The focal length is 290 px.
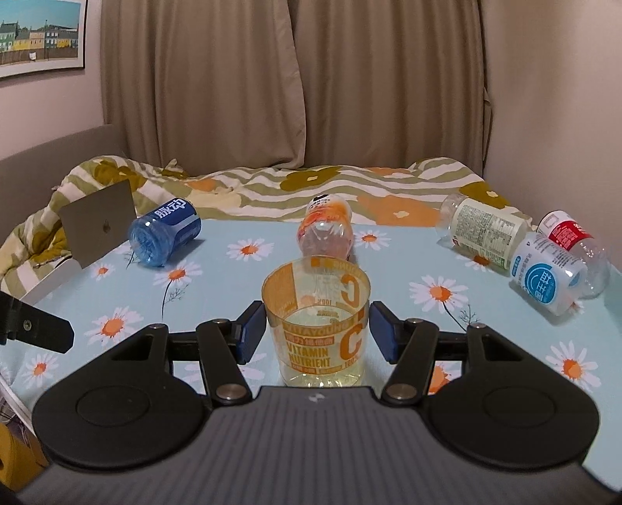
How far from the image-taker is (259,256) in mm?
344

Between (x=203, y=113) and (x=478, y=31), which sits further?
(x=203, y=113)

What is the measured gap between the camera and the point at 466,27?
1.028m

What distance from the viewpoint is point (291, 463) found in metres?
0.038

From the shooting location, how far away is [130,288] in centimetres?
28.8

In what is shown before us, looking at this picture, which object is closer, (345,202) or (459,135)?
(345,202)

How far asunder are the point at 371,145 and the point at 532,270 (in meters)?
1.349

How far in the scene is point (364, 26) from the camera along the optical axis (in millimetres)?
1151

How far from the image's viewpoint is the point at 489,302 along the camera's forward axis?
0.804 feet

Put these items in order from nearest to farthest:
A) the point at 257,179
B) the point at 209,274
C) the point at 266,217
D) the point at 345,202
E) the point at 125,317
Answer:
the point at 125,317 < the point at 209,274 < the point at 345,202 < the point at 266,217 < the point at 257,179

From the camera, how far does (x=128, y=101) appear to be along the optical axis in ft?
4.437

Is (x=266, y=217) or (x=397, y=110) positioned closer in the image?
(x=266, y=217)

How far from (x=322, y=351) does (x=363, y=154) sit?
1477 mm

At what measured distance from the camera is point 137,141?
1.474 meters

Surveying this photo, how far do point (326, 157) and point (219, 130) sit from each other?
606 millimetres

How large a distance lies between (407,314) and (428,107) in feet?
4.782

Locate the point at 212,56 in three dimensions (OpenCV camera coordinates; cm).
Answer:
(-54.8, -98.6, 124.9)

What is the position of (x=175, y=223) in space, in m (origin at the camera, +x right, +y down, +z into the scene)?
(-0.175, -0.023, 0.333)

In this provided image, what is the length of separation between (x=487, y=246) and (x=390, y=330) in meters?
0.250

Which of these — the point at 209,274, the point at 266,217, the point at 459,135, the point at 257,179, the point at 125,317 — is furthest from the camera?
the point at 459,135

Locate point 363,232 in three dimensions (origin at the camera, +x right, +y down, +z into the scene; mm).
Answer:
(66, -13, 390)

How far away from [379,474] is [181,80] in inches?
70.49

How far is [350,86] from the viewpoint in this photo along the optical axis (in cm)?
131.0
